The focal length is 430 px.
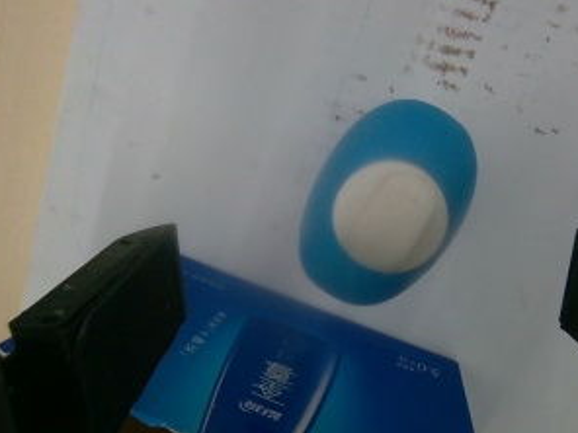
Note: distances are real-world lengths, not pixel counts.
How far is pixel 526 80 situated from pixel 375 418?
0.230 m

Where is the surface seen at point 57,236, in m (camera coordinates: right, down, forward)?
(-0.189, 0.017, 0.365)

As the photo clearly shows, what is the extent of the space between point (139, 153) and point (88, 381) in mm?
287

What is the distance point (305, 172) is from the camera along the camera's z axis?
0.999 ft

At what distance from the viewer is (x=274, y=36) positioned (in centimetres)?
29.0

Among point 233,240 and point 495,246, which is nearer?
point 495,246

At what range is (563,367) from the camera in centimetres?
29.5

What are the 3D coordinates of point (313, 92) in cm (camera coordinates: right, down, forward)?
(1.7, -8.6, 29.3)

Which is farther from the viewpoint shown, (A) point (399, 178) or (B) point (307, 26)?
(B) point (307, 26)

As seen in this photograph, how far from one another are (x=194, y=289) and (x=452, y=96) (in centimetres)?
21.9

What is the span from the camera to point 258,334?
10.71 inches

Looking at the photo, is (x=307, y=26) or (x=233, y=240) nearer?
(x=307, y=26)

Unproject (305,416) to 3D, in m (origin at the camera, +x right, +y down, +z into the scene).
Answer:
(0.009, 0.103, 0.218)

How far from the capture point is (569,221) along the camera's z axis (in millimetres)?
274

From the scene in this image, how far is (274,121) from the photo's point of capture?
30.3 cm

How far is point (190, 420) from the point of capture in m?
0.196

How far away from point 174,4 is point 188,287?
19.6 centimetres

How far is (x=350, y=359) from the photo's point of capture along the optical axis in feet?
0.894

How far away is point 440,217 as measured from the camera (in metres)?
0.112

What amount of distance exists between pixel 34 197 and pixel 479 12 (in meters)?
0.362

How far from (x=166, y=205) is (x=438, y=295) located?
0.216 m

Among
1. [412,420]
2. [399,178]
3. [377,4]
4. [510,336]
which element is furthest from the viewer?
[510,336]

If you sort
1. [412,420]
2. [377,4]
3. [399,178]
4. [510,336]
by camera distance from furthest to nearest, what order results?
[510,336], [377,4], [412,420], [399,178]
